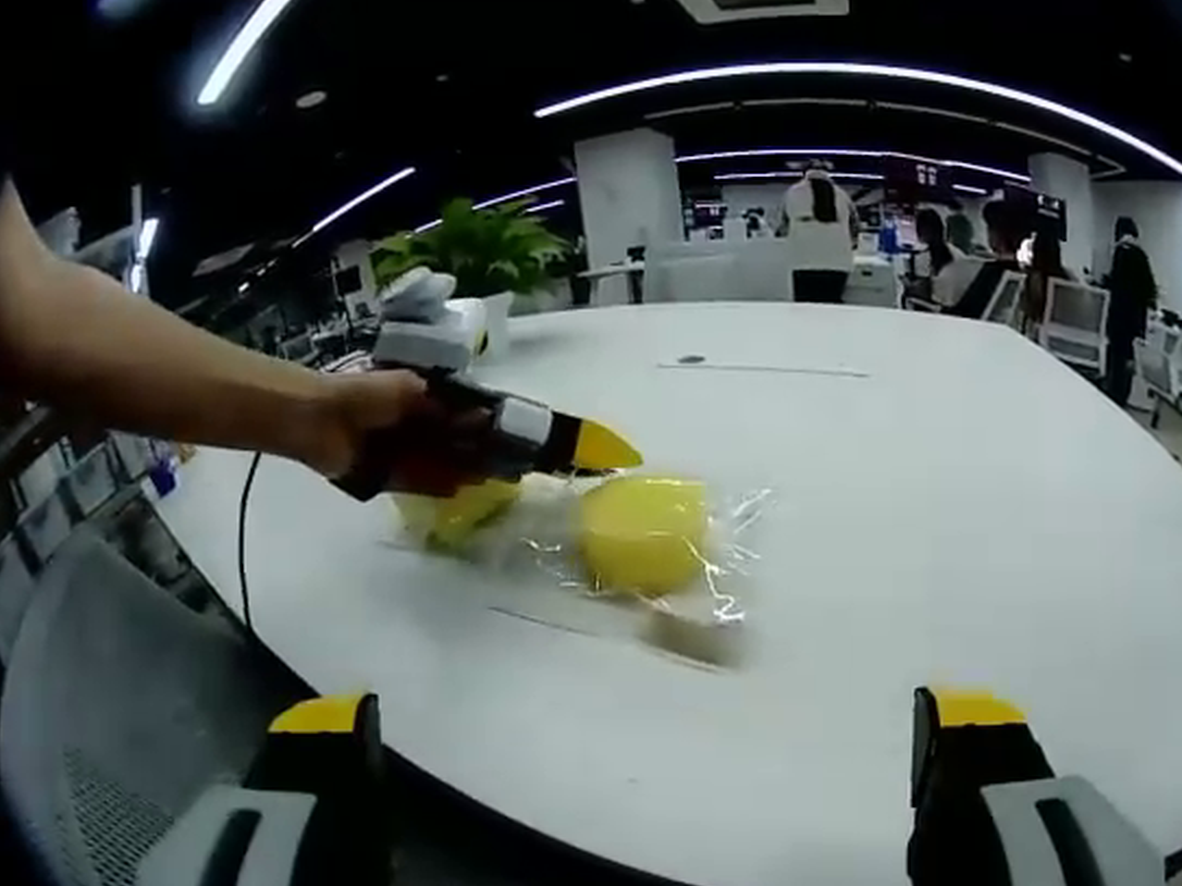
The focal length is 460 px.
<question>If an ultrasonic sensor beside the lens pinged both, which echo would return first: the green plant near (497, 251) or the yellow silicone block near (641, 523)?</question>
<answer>the yellow silicone block</answer>
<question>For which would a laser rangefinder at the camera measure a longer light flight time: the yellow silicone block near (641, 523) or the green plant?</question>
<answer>the green plant</answer>
